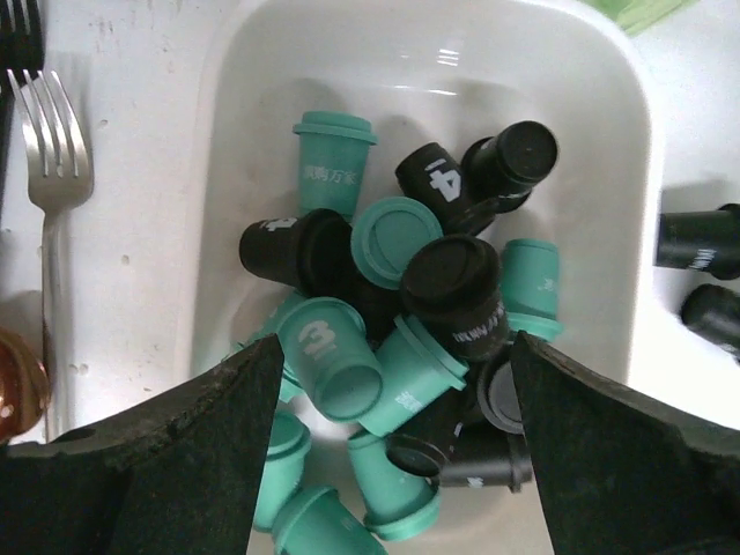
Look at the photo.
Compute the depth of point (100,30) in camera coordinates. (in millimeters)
The depth is 202 millimeters.

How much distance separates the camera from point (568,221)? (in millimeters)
About 208 millimeters.

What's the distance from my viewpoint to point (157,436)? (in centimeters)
That's 7.8 centimeters.

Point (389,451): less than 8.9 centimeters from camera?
No

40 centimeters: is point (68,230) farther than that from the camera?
No

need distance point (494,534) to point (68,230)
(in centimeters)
roughly 24.4 centimeters

